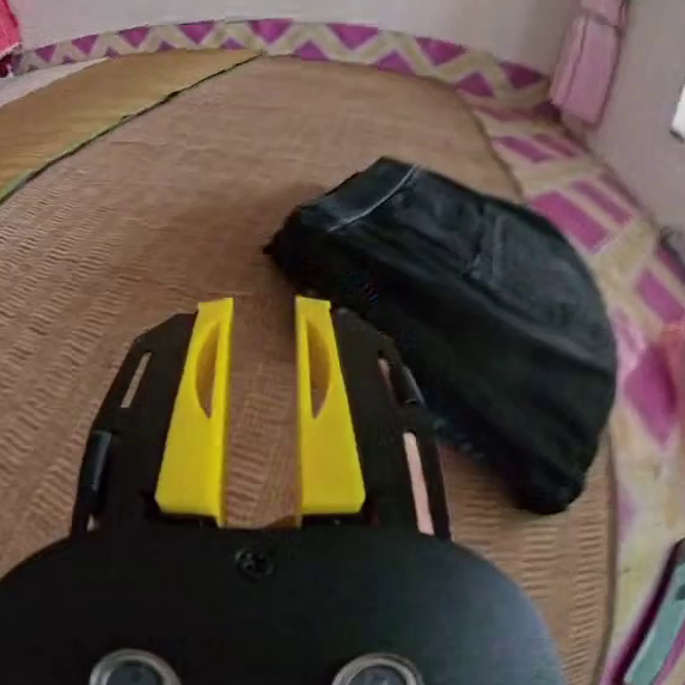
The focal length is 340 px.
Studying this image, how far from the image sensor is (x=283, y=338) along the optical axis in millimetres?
324

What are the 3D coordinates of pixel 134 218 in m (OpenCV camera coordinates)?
(-0.295, -0.177, 0.404)

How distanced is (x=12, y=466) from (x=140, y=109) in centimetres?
91.9

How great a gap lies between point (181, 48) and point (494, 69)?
1.61m

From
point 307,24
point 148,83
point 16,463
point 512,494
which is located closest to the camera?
point 16,463

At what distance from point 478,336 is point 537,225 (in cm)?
30.1

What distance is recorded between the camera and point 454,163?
26.61 inches

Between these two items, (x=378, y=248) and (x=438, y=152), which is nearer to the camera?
(x=378, y=248)

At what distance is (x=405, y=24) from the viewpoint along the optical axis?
1.12 m

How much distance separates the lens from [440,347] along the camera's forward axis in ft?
1.01

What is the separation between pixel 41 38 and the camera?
1.03 m

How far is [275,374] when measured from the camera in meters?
0.30

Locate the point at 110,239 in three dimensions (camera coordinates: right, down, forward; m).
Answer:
(-0.306, -0.134, 0.368)

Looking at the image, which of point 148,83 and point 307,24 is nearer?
point 148,83

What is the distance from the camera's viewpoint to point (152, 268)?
0.35 metres

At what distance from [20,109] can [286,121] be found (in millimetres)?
1099

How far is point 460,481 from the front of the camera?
0.29 m

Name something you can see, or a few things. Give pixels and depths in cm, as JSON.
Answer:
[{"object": "woven straw mat", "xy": [85, 257], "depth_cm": 34.0}]
